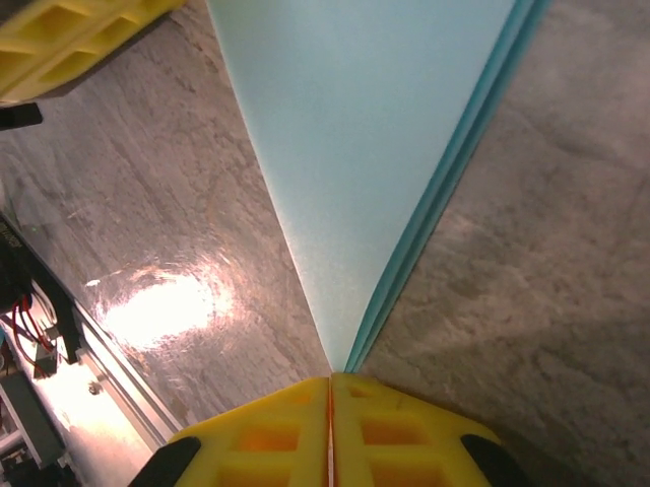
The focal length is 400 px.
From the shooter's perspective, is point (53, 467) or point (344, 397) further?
point (53, 467)

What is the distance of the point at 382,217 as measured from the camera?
0.236 ft

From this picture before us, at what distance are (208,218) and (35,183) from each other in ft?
0.585

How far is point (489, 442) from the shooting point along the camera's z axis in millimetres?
62

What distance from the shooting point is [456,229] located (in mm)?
64

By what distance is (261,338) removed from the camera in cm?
11.6

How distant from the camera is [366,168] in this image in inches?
2.80

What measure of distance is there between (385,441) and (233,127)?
74 mm

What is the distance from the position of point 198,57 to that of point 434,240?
0.069 metres

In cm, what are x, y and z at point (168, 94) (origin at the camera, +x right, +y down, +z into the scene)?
(-4.3, -4.0, 10.6)

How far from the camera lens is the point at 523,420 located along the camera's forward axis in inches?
2.65

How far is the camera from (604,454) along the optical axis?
0.060 meters

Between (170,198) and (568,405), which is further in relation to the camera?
(170,198)

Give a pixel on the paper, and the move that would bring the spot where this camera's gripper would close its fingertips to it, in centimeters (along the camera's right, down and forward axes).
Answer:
(376, 122), offset (0.7, -5.6, -2.7)

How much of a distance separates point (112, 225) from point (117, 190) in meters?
0.024

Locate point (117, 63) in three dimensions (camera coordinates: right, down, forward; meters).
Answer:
(-0.063, -0.054, 0.118)

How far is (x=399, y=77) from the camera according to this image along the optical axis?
6.2 centimetres

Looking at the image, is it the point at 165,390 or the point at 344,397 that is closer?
the point at 344,397
